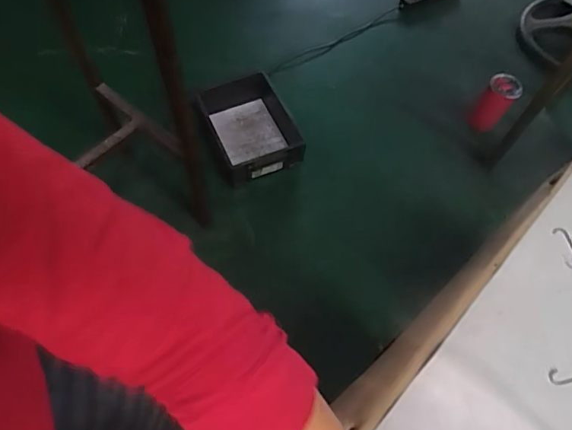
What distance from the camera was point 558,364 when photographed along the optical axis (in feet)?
1.216

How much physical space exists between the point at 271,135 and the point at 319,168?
0.204 metres

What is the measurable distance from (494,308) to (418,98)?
5.046 feet

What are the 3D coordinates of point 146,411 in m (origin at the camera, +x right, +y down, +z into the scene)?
(-0.132, 0.184, 0.403)

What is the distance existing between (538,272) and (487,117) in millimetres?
1389

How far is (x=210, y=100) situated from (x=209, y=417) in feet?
4.815

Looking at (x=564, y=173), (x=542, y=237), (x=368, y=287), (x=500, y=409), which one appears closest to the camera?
(x=500, y=409)

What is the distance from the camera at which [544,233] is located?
43.0cm

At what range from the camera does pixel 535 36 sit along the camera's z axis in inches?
79.21

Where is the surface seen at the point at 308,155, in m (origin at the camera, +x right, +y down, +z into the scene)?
(0.071, -0.202, 1.511)

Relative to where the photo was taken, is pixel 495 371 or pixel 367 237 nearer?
pixel 495 371

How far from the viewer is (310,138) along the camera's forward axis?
1.538 m

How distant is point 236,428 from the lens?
20.6 cm

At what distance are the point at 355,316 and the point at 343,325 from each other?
4.6 cm

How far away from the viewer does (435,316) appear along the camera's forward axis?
397 mm

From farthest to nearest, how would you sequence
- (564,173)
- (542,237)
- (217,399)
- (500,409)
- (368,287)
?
(368,287)
(564,173)
(542,237)
(500,409)
(217,399)

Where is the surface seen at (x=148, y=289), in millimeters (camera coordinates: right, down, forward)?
(-59, 32, 184)

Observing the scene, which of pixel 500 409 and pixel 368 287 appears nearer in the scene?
pixel 500 409

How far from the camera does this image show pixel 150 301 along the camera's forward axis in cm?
18.5

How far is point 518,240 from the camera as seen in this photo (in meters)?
0.424

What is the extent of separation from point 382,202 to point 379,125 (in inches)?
12.40

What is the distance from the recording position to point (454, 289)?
1.360ft

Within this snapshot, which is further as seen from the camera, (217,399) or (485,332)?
(485,332)
